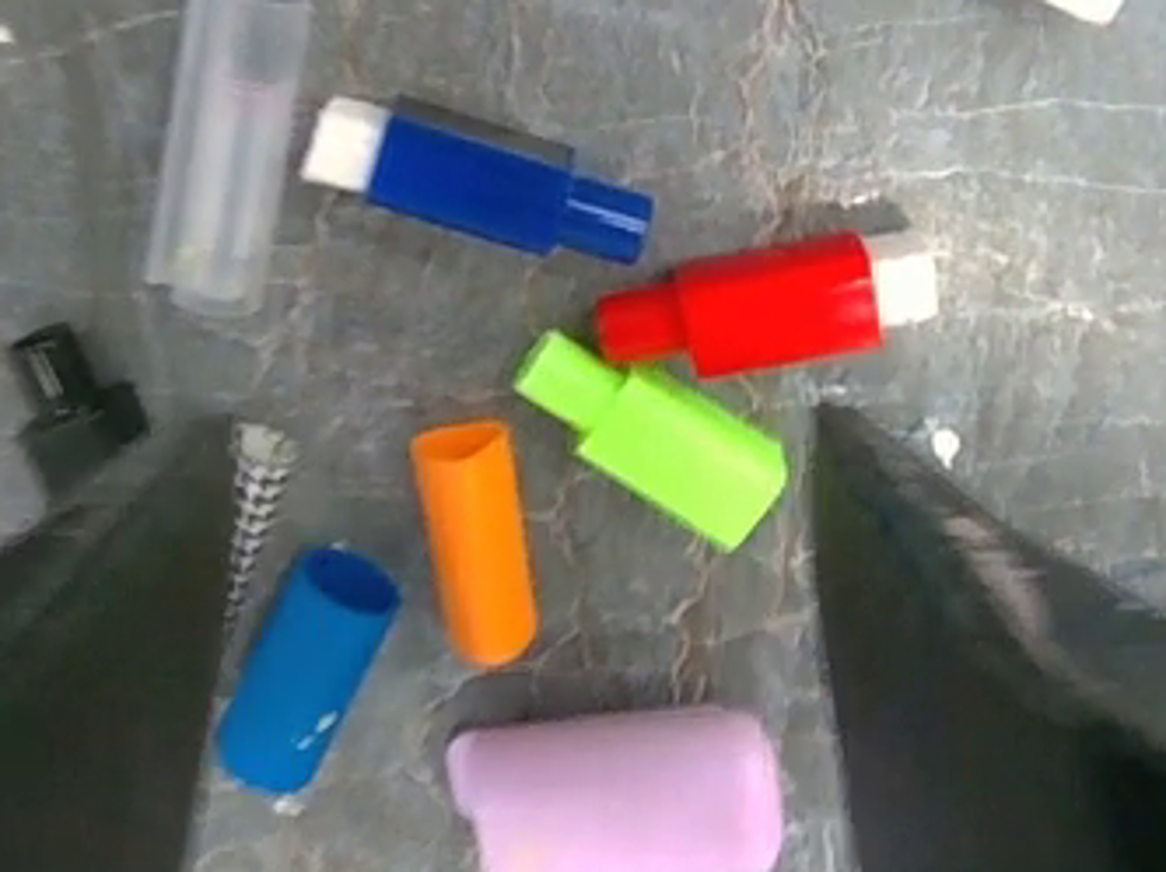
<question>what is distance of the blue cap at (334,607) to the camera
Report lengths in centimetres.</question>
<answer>roughly 19 centimetres</answer>
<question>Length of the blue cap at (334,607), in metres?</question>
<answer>roughly 0.03 metres</answer>
